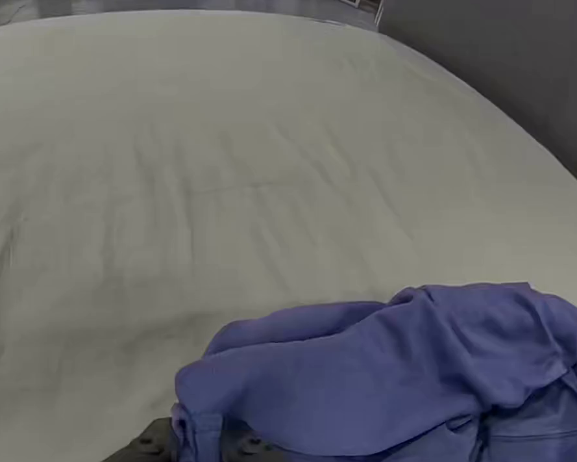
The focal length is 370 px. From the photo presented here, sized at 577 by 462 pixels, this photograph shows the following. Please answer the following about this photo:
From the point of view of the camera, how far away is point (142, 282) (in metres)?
0.26

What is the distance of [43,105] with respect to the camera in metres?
0.42

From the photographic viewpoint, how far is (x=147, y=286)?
259 millimetres

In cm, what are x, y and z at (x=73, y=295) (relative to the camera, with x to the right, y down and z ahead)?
(-15.6, 4.6, 23.5)

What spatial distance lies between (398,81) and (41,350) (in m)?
0.85

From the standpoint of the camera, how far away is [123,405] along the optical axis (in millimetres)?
192

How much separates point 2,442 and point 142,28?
0.87 metres

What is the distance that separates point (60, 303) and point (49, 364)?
4.9cm

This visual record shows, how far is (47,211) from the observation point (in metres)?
0.28

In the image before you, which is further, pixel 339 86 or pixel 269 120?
pixel 339 86

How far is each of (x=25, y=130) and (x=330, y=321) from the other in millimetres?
417

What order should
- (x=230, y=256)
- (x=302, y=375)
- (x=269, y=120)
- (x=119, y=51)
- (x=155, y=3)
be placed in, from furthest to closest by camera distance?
1. (x=155, y=3)
2. (x=119, y=51)
3. (x=269, y=120)
4. (x=230, y=256)
5. (x=302, y=375)

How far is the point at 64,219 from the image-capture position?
28.3 cm

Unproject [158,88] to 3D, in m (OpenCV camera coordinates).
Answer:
(-0.184, -0.218, 0.505)

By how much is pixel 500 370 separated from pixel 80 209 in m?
0.34

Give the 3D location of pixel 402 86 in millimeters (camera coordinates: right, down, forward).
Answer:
(265, -319, 778)

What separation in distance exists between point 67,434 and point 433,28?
1.32m

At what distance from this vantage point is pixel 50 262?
0.25 meters

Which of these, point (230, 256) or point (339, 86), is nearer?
point (230, 256)

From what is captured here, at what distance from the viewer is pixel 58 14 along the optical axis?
110.42 inches

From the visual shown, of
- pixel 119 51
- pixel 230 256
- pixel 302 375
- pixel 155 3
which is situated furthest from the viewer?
pixel 155 3

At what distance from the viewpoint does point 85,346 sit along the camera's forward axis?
0.693ft

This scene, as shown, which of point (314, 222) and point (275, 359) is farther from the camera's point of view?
point (314, 222)
